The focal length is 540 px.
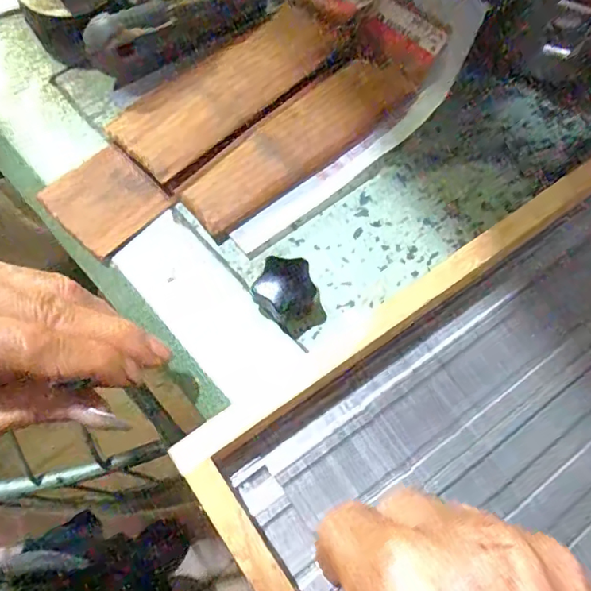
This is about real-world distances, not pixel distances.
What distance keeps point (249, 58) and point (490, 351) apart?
21.2 centimetres

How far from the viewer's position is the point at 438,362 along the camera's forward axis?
25.9cm

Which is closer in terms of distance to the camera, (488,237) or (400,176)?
(488,237)

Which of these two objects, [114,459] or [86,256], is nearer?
[86,256]

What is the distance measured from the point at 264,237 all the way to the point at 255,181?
0.031 metres

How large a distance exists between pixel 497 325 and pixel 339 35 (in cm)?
19.0

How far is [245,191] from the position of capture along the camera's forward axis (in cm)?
28.9

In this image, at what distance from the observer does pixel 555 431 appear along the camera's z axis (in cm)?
24.8

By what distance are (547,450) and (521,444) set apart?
0.013 meters

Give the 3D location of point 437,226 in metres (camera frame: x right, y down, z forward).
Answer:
(0.077, -0.037, 0.296)

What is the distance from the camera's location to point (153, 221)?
0.941ft

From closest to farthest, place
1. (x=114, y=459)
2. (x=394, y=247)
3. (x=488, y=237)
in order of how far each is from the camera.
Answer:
1. (x=488, y=237)
2. (x=394, y=247)
3. (x=114, y=459)

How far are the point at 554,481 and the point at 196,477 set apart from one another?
0.156 meters

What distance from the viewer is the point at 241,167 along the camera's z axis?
29.5cm

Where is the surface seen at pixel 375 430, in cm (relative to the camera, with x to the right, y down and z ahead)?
(3.6, 6.1, 24.6)

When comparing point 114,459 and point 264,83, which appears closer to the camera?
point 264,83

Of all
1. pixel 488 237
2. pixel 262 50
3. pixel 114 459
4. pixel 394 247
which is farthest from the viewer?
pixel 114 459

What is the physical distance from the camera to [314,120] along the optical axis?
0.309 m

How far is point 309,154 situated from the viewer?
30.0cm

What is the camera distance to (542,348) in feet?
0.870

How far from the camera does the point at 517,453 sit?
0.243 metres

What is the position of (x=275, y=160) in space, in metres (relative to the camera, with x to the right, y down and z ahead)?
(-0.011, -0.074, 0.297)

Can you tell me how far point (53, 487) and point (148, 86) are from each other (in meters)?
0.501
